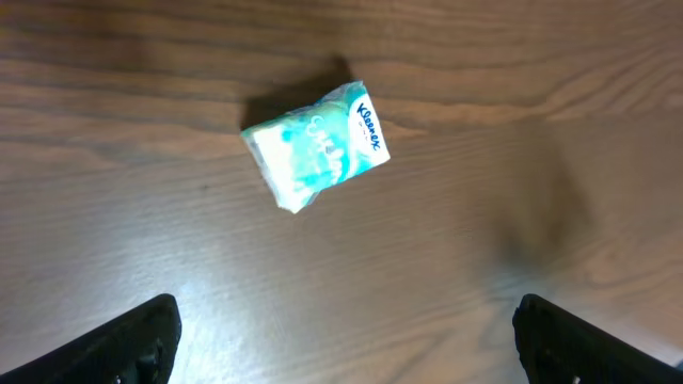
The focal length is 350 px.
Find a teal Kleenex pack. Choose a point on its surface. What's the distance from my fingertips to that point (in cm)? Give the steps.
Where the fingertips would meet: at (339, 315), depth ~ 9.5 cm
Teal Kleenex pack: at (318, 145), depth ~ 18.4 cm
Forward = object depth - fingertip depth = 18.4 - 9.5 = 8.9 cm
Right of the fingertips ~ -1.2 cm
Down from the fingertips ~ -5.9 cm
Total distance = sqrt(forward**2 + right**2 + down**2) = sqrt(8.9**2 + (-1.2)**2 + (-5.9)**2) = 10.7 cm
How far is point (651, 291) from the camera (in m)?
0.501
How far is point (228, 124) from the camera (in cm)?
19.5
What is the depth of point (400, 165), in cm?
25.4
